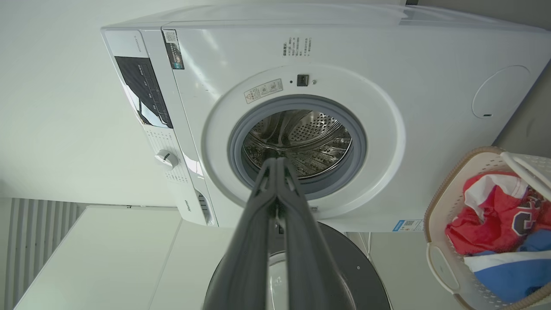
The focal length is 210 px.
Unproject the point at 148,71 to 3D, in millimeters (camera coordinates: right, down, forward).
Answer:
(-241, -157, 404)

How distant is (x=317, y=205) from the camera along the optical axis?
650 millimetres

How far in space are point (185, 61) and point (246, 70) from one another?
4.40 inches

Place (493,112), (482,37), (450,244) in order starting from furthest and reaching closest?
(450,244) → (493,112) → (482,37)

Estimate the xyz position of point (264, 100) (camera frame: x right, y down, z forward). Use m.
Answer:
(-0.018, -0.109, 0.446)

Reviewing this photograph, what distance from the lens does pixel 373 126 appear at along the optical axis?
1.544 feet

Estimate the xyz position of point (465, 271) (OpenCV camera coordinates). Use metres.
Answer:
(0.428, 0.264, 0.447)

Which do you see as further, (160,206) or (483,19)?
(160,206)

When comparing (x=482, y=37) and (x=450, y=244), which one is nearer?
(x=482, y=37)

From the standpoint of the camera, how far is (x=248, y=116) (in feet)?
1.54

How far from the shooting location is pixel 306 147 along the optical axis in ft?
3.19

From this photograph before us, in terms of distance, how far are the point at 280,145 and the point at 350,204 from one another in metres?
0.45

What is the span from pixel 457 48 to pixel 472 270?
0.43 metres

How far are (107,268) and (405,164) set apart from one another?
5.262 feet

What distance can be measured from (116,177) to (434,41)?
1.64 meters

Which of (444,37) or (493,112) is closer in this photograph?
(444,37)

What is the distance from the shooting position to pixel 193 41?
360 mm

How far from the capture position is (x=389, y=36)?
342mm

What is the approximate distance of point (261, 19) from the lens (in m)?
0.35

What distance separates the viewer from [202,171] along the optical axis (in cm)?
56.0

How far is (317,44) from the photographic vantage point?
354 millimetres

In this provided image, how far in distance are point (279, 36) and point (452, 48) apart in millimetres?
296

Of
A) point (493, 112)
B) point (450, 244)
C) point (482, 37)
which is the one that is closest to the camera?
point (482, 37)
